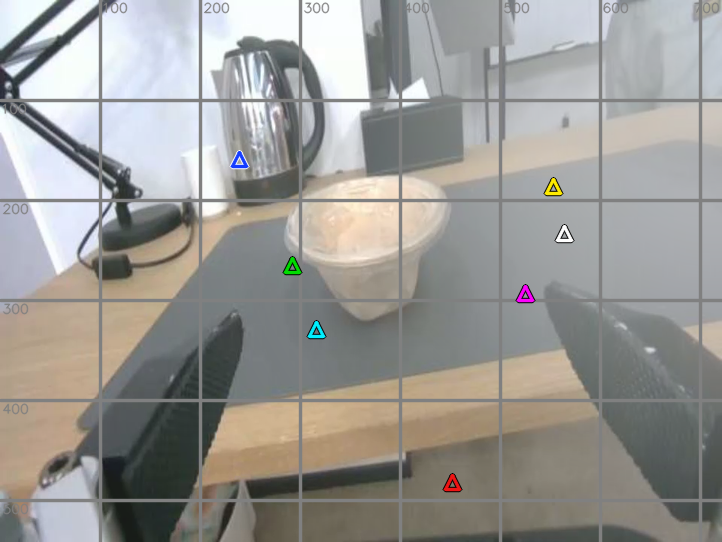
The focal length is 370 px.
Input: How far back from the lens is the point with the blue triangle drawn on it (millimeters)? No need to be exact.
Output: 715mm
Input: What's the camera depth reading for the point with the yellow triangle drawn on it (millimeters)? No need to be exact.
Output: 524mm
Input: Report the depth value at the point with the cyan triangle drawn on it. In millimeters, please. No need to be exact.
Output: 325mm
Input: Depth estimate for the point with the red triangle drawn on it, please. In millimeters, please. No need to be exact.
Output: 1129mm
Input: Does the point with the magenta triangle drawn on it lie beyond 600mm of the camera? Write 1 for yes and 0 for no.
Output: 0
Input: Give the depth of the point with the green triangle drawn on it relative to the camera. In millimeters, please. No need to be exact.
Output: 456mm
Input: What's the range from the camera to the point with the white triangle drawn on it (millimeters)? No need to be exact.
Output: 391mm
